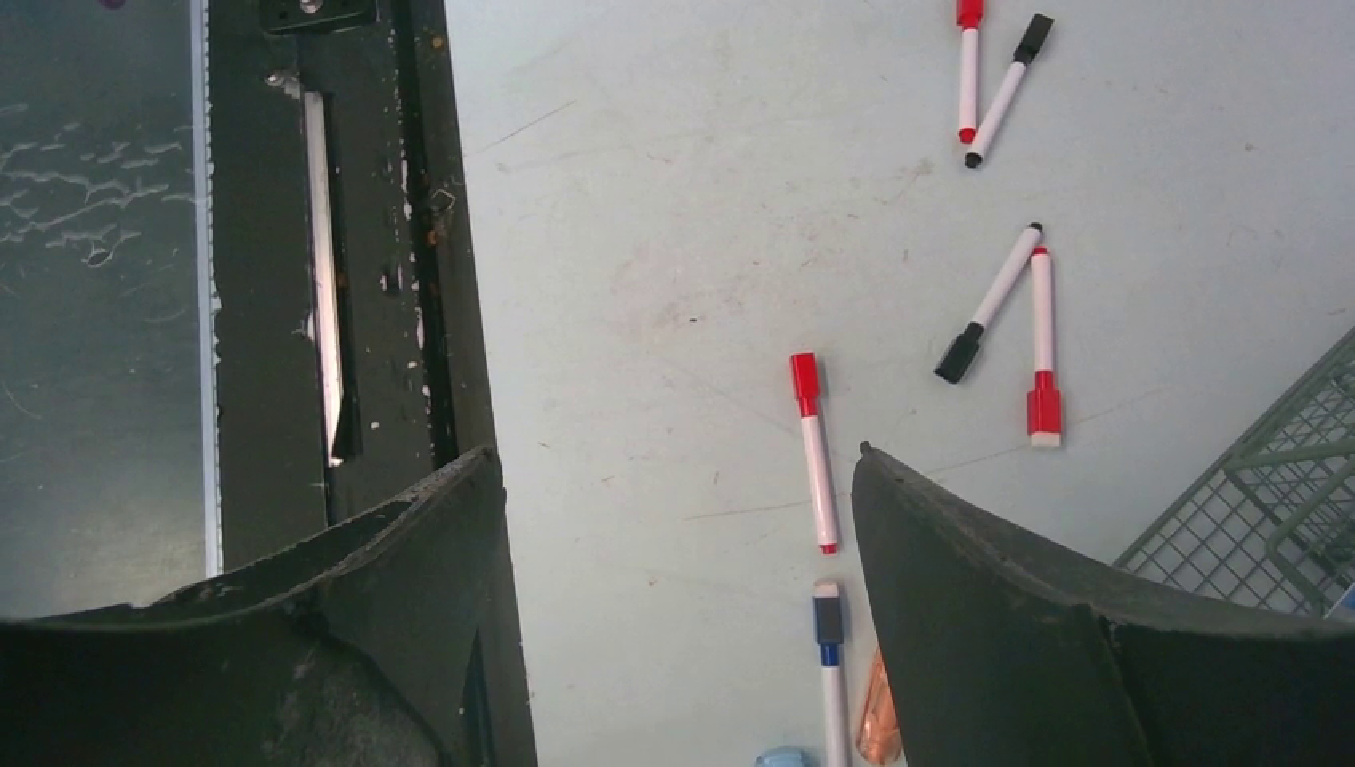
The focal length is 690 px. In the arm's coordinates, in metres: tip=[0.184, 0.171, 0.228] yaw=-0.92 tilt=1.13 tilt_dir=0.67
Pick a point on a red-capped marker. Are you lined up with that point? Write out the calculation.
Red-capped marker: at (802, 360)
Where the gripper would land if lowered straight down: (692, 514)
Offset right in the picture ≈ 0.058 m
Offset up in the picture ≈ 0.079 m
Picture right, in the arm's axes = (cos(yaw), sin(yaw)) = (cos(-0.92), sin(-0.92)) = (0.606, -0.796)
Picture up, in the arm's axes = (-sin(yaw), cos(yaw)) = (0.796, 0.606)
Move = offset right × picture right + offset up × picture up = 0.058 × (0.606, -0.796) + 0.079 × (0.796, 0.606) = (0.098, 0.002) m
New position = tip + move = (0.184, 0.171) + (0.098, 0.002) = (0.282, 0.173) m
Length of the move = √(0.098² + 0.002²) = 0.098 m
Lined up (within 0.02 m)? 0.098 ≥ 0.02, so no
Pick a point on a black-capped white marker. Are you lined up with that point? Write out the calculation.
Black-capped white marker: at (1033, 40)
Where the gripper would land if lowered straight down: (692, 514)
Offset right in the picture ≈ 0.200 m
Offset up in the picture ≈ 0.273 m
Picture right, in the arm's axes = (cos(yaw), sin(yaw)) = (cos(-0.92), sin(-0.92)) = (0.606, -0.796)
Picture up, in the arm's axes = (-sin(yaw), cos(yaw)) = (0.796, 0.606)
Move = offset right × picture right + offset up × picture up = 0.200 × (0.606, -0.796) + 0.273 × (0.796, 0.606) = (0.339, 0.006) m
New position = tip + move = (0.184, 0.171) + (0.339, 0.006) = (0.523, 0.177) m
Length of the move = √(0.339² + 0.006²) = 0.339 m
Lined up (within 0.02 m)? 0.339 ≥ 0.02, so no
